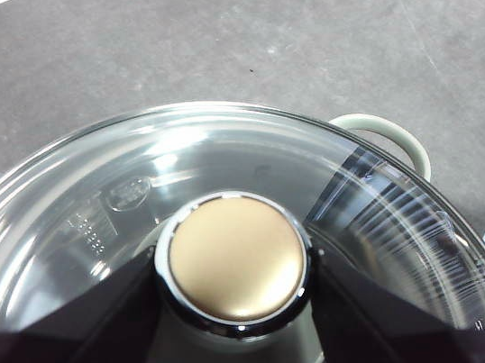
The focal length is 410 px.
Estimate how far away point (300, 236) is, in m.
0.112
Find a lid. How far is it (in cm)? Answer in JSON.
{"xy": [75, 211], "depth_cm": 16.9}
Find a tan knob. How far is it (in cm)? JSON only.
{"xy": [237, 259], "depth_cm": 10.5}
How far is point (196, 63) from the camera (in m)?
0.453
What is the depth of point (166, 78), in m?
0.439
